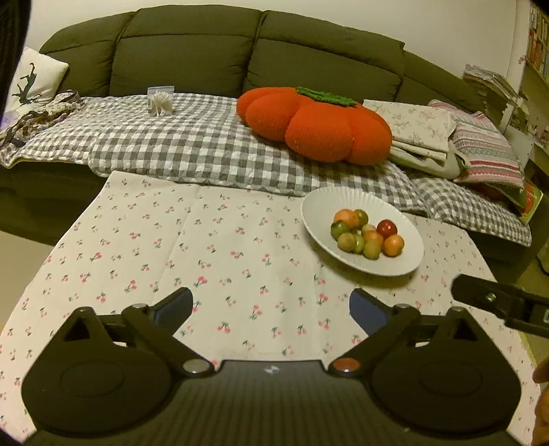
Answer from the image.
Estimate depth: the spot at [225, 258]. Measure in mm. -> about 338mm
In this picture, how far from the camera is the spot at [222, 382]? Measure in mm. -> about 54mm
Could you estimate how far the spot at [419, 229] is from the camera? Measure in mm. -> about 467mm
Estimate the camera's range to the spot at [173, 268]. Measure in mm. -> about 307mm
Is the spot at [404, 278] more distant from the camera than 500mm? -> no
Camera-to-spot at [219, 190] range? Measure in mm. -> about 452mm
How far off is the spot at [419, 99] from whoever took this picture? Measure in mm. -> about 832mm
